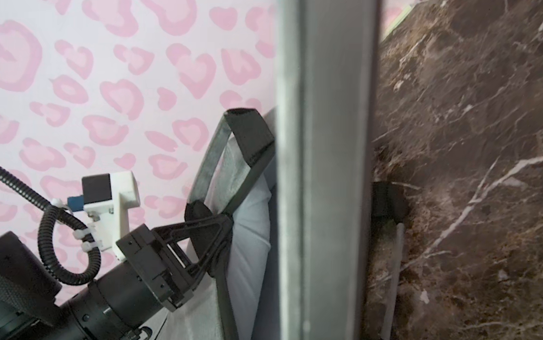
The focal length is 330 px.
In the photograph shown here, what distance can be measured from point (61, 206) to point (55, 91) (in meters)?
0.29

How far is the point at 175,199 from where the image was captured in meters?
0.69

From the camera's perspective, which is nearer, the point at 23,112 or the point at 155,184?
the point at 23,112

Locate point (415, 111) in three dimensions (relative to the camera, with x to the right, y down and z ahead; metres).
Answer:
(0.173, -0.064, 0.379)

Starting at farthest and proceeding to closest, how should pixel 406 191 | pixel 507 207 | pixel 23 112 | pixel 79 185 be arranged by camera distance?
pixel 79 185, pixel 23 112, pixel 406 191, pixel 507 207

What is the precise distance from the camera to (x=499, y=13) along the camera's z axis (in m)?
0.34

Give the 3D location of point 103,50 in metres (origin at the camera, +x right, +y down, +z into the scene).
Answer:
(-0.230, -0.152, 0.511)

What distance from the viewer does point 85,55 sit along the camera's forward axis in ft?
1.69

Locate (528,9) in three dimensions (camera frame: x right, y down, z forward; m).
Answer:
(0.261, -0.151, 0.319)

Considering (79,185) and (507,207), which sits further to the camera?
(79,185)

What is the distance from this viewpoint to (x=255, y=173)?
1.120ft

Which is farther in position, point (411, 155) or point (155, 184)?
point (155, 184)

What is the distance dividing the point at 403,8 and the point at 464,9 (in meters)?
0.12

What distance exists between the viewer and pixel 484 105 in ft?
1.02

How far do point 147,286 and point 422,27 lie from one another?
1.419 feet

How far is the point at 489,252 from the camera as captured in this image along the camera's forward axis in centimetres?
25.0

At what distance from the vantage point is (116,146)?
1.993 feet

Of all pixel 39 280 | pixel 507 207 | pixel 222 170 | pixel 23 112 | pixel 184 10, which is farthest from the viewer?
pixel 23 112

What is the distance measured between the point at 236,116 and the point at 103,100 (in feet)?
0.97

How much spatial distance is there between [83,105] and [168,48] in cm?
16.5

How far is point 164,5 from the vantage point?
1.578ft

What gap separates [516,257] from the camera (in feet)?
0.77

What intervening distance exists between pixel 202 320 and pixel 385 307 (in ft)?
0.59
